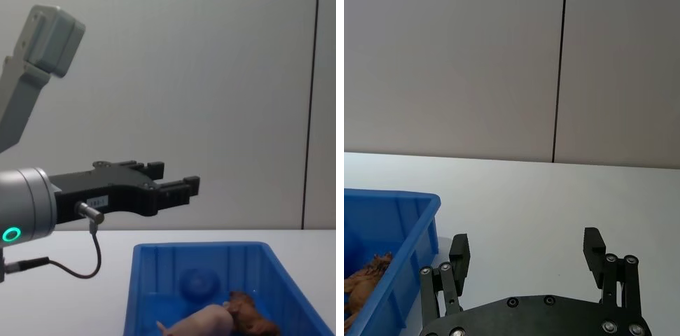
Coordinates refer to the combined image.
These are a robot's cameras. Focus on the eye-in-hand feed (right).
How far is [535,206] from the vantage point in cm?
43.1

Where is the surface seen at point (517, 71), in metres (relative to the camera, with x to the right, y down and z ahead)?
(0.010, -0.175, 0.496)

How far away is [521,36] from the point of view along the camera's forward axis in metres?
0.470

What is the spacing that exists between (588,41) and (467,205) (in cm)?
33.7

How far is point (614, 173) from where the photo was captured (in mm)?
519

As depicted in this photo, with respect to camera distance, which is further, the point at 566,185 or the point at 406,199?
the point at 566,185

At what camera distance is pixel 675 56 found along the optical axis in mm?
450

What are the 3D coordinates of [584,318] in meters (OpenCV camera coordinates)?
(0.029, 0.060, 0.108)

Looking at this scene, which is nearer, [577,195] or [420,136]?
[577,195]

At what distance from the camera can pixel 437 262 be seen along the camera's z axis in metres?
0.324

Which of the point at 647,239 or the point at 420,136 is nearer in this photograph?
the point at 647,239

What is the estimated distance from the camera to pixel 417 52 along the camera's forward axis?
1.646ft

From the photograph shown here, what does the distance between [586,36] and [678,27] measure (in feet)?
0.471

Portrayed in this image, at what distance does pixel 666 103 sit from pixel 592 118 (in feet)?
0.433

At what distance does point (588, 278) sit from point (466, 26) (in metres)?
0.436

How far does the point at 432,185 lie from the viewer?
482 mm

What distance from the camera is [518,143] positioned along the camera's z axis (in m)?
0.560
